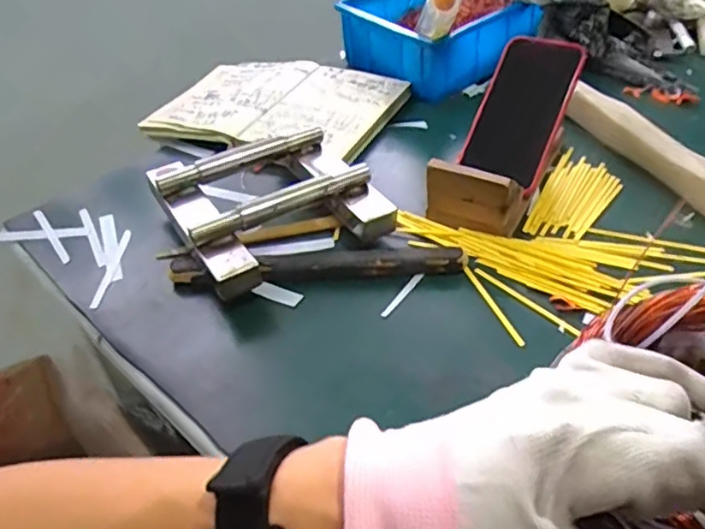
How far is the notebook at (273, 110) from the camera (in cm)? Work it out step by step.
Edges: (138, 124), (409, 85)
True size ≈ 35.5 cm
Size in the image = sqrt((409 - 138)^2 + (124 - 85)^2) = 274 px
Focal length ≈ 620 px
Depth = focal length * true size / size in the image = 620 * 35.5 / 274 = 80.3 cm
